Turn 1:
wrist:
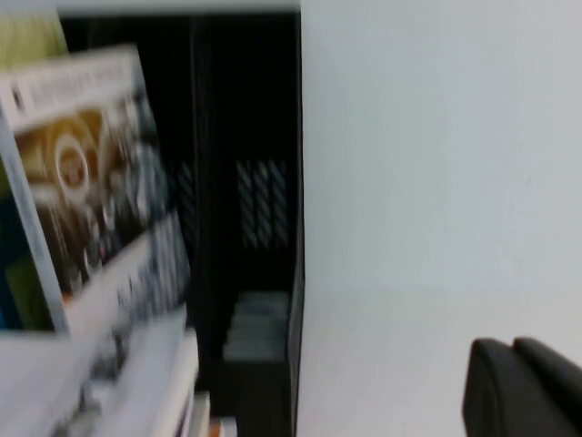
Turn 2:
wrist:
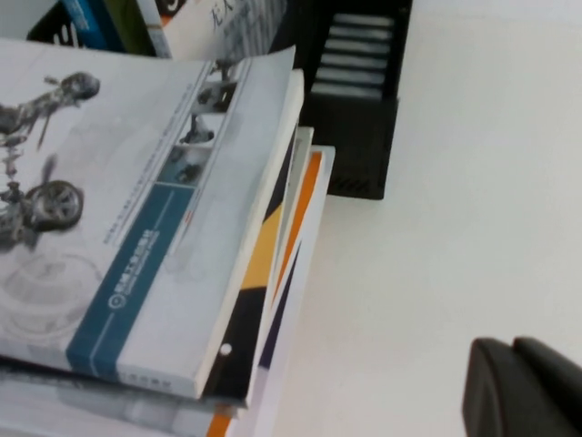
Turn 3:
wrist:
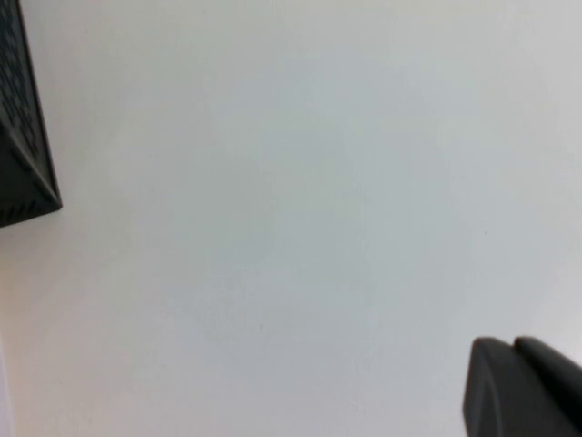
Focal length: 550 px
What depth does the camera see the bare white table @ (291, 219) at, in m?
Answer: The bare white table @ (291, 219) sits about 0.395 m away.
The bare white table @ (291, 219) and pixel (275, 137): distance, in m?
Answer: Straight line: 0.072 m.
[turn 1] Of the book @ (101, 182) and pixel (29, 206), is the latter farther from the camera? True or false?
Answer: false
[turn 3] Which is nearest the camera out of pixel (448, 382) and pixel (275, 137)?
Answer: Pixel (448, 382), it seems.
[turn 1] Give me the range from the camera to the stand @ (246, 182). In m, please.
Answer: Somewhere near 0.553 m.
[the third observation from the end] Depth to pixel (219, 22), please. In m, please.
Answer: Somewhere near 0.487 m.
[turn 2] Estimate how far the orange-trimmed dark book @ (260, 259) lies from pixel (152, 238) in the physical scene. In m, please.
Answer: Roughly 0.050 m.
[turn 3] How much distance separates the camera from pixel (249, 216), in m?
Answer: Its depth is about 0.394 m.
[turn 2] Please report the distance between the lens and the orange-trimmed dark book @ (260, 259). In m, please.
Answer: Its depth is about 0.257 m.
